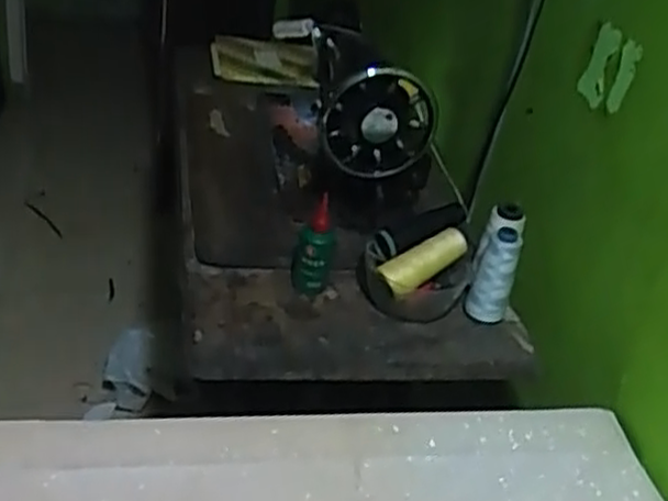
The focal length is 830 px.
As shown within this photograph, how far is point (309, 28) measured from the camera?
3.522 feet

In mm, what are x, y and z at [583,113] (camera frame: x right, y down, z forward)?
(268, -147, 895)

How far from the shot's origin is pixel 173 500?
2.214 ft

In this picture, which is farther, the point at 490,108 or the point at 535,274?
the point at 490,108

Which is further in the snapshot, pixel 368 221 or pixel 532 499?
pixel 368 221

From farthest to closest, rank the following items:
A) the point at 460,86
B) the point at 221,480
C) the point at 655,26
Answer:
1. the point at 460,86
2. the point at 655,26
3. the point at 221,480

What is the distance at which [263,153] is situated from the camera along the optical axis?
1.13 metres

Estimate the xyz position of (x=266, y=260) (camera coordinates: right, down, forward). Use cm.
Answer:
(-7.9, 1.2, 96.5)

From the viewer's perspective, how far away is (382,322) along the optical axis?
899 millimetres

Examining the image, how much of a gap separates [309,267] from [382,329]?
10.9cm

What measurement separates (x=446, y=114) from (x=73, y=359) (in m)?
1.04

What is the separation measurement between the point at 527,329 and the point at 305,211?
0.30 meters

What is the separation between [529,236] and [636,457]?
0.28 meters

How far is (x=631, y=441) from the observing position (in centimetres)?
80.4

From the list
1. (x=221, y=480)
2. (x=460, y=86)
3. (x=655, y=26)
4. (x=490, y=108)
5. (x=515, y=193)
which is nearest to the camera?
(x=221, y=480)

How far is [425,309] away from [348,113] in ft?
0.76

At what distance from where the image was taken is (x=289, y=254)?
3.155 feet

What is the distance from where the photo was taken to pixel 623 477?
0.76 meters

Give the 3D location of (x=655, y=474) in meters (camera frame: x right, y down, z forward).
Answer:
(0.292, 0.204, 0.760)

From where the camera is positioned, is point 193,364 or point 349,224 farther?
point 349,224

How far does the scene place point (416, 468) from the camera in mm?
732

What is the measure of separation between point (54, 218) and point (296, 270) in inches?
67.61

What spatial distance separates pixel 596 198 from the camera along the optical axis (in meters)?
0.88
